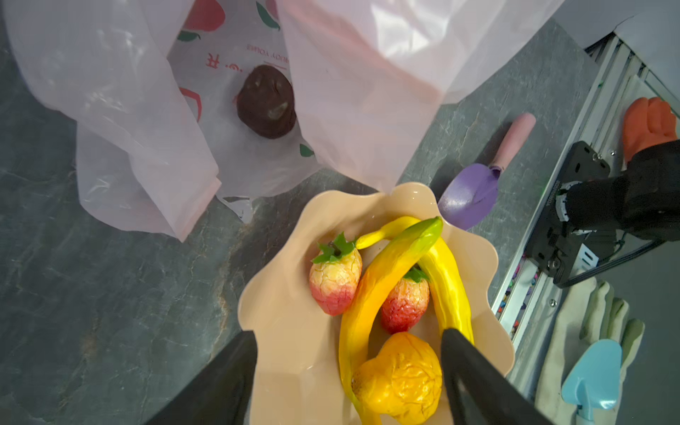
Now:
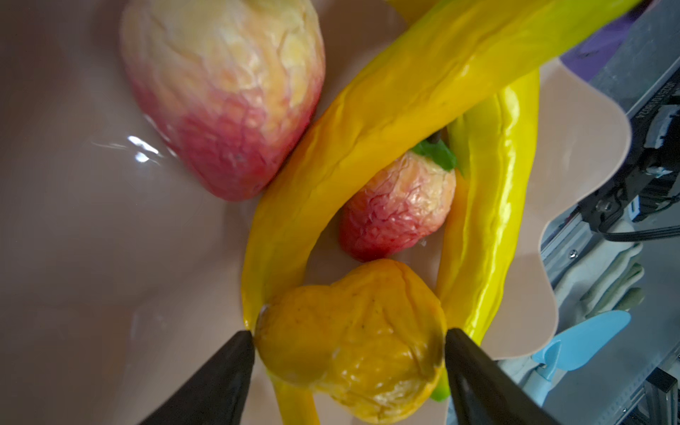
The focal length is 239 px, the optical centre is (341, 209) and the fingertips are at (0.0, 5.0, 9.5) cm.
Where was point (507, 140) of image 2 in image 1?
[438, 264]
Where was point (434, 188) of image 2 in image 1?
[415, 291]
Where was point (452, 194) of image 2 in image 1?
[427, 291]
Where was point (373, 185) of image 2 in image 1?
[390, 295]
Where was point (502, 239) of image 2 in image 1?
[459, 305]
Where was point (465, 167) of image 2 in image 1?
[429, 277]
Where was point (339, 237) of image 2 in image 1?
[381, 322]
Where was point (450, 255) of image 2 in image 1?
[439, 321]
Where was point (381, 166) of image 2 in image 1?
[388, 290]
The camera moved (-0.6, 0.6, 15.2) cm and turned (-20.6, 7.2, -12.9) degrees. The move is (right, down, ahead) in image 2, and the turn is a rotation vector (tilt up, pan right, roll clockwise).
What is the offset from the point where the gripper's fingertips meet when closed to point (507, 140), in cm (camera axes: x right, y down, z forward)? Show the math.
In image 1: (438, 264)
Lens distortion: small
Corrected for the turn = (438, 264) rotated by (20.6, -7.2, 12.9) degrees = (398, 193)
Disparity in x = 398 - 507 = -109 px
Pixels from centre = 398 - 341 = 57 px
Depth = (focal length * move right - pixels from centre * move ahead) / disparity = (239 * (-0.6) - 57 * 15.2) / (-109) = (-143.4 - 866.4) / (-109) = -1009.8 / (-109) = 9.3 cm
Right of the camera ~ 6.4 cm
Down from the camera ~ -2.5 cm
Offset = (right, down, depth) - fingertips = (6.4, -2.5, 9.3) - (0.0, 5.0, 9.5) = (6.4, -7.5, -0.2) cm
Between the fingers? no
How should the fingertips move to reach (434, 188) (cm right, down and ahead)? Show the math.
In image 1: (415, 291)
Lens distortion: small
Corrected for the turn = (415, 291) rotated by (20.6, -7.2, 12.9) degrees = (371, 212)
Disparity in x = 371 - 434 = -63 px
Pixels from centre = 371 - 341 = 30 px
Depth = (focal length * move right - pixels from centre * move ahead) / disparity = (239 * (-0.6) - 30 * 15.2) / (-63) = (-143.4 - 456) / (-63) = -599.4 / (-63) = 9.5 cm
Right of the camera = (x - centre x) * depth / focal length = (434 - 341) * 9.5 / 239 = 3.7 cm
Down from the camera = (y - centre y) * depth / focal length = (188 - 209) * 9.5 / 239 = -0.8 cm
Offset = (right, down, depth) - fingertips = (3.7, -0.8, 9.5) - (0.0, 5.0, 9.5) = (3.7, -5.8, 0.0) cm
Between the fingers? no
